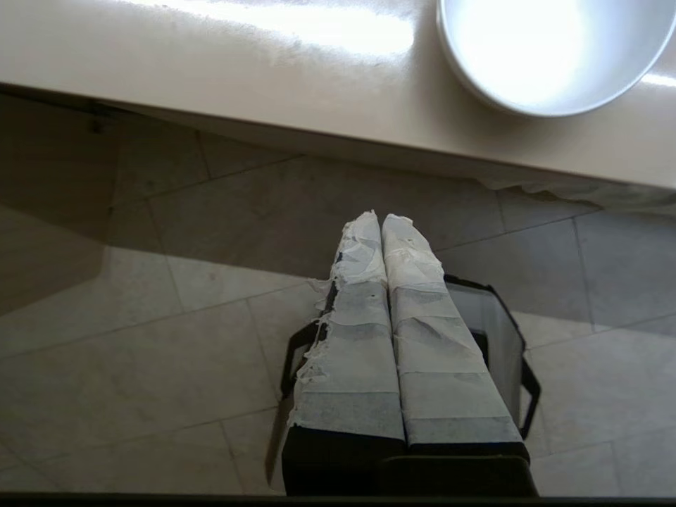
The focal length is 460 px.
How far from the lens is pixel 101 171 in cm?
111.7

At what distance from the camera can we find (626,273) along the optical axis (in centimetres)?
120.9

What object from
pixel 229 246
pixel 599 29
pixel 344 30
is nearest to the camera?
pixel 599 29

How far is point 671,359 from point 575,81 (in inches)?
51.96

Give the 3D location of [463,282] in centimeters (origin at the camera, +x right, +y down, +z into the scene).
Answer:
(27.4, 6.4, 99.4)

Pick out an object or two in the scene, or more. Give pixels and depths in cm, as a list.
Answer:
- counter (172, 48): 29.3 cm
- bowl (553, 48): 26.5 cm

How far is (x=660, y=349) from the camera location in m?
1.231

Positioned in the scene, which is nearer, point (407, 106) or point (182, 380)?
point (407, 106)

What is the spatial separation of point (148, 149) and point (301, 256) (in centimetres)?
49.0

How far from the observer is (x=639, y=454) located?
4.190 feet

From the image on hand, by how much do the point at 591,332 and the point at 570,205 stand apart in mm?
354

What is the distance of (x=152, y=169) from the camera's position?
3.999 feet

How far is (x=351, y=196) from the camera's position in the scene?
1.211 meters

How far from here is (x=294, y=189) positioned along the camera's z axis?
3.986ft

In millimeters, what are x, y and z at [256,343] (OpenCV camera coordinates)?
(-226, 253, 1278)

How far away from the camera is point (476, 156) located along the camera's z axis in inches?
11.71

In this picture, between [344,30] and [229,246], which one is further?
[229,246]

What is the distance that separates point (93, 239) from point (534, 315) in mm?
1170
